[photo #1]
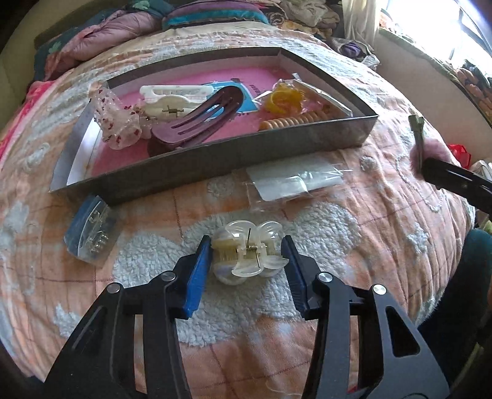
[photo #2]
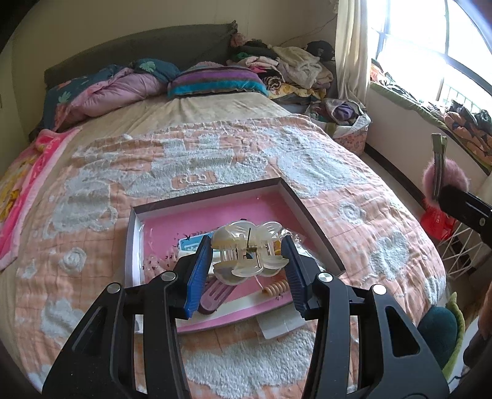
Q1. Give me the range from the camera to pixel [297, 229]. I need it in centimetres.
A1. 32.7

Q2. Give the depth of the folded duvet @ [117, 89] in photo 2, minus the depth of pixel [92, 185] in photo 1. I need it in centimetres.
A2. 72.8

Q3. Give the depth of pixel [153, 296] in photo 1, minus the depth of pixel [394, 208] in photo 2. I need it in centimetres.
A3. -31.5

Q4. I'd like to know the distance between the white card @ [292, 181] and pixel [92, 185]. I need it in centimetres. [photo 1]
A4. 13.8

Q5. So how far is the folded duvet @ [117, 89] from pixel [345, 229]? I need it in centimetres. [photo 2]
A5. 131.2

